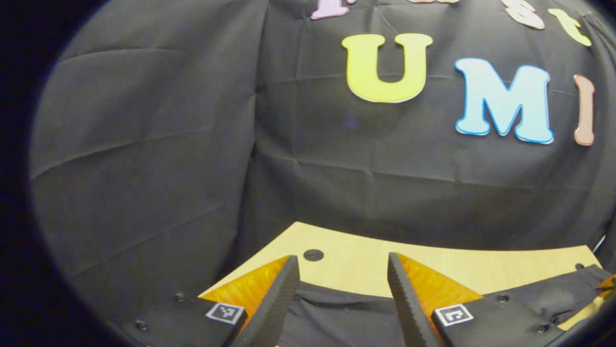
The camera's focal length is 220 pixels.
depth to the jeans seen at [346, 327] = 31.0 cm
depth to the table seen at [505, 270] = 35.3 cm
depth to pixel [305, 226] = 78.5 cm
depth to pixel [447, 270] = 44.1 cm
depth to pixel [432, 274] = 9.5 cm
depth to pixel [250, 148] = 120.6 cm
